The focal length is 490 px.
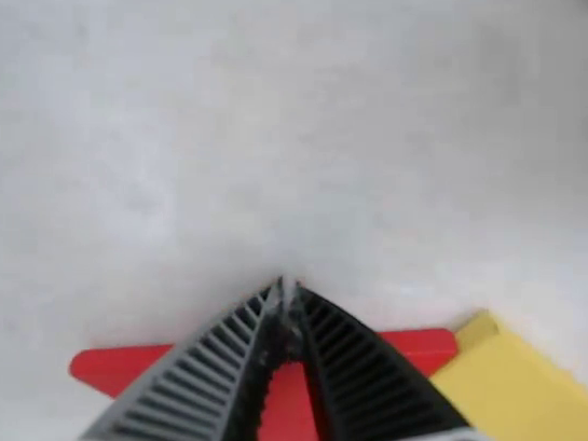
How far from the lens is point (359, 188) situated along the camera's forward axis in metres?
0.113

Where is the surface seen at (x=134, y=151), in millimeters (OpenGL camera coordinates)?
(-36, 15, -110)

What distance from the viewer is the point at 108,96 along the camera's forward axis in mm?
104

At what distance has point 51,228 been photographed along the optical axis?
0.122 meters

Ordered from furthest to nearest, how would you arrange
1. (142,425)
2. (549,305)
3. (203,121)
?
(549,305) > (203,121) > (142,425)

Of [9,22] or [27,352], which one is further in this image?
[27,352]

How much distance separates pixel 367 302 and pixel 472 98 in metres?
0.059

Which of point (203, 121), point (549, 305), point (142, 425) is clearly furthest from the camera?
point (549, 305)

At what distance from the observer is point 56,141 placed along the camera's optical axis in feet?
0.361

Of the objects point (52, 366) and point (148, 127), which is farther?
point (52, 366)

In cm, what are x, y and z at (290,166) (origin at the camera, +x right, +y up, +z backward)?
(-0.1, 1.2, -11.1)

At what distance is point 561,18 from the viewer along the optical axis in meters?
0.092

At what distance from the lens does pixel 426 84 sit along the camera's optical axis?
10.0 centimetres

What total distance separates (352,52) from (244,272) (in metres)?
0.061

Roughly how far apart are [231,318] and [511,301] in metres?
0.074

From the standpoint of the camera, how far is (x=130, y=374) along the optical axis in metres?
0.136

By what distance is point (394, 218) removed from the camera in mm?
116

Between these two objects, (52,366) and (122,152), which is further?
(52,366)

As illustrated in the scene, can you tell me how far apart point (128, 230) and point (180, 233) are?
0.041 ft

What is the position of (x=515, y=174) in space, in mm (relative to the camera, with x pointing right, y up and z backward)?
(50, 11, -109)

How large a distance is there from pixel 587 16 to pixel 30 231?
132mm

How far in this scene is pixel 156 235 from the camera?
0.399 ft

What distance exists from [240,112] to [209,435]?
0.206 feet
